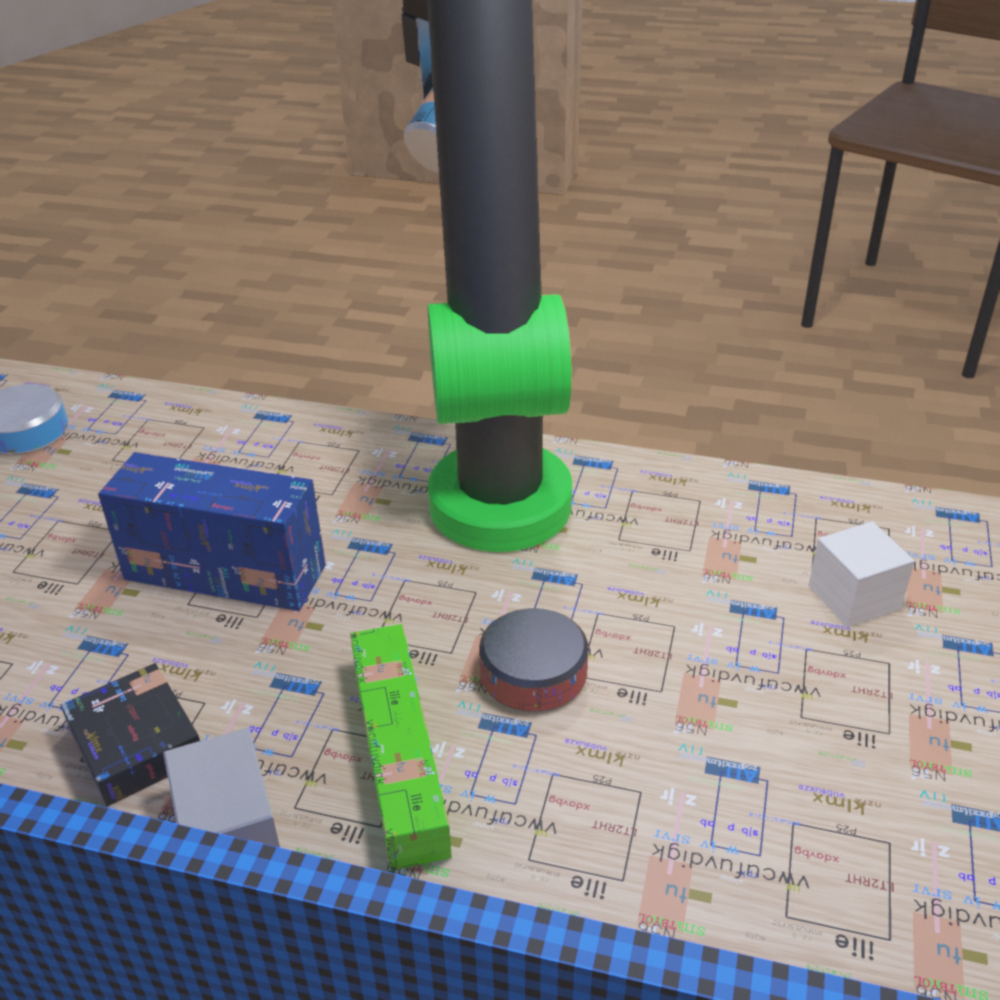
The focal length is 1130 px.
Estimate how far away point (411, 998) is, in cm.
46.3
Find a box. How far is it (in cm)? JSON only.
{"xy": [128, 731], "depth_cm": 81.8}
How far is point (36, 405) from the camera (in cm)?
114.3
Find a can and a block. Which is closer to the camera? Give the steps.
Can: pixel (533, 659), depth ≈ 85.9 cm
Block: pixel (221, 788), depth ≈ 75.9 cm
Comparison: 75.9 < 85.9
Answer: block
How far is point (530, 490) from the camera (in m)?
1.010
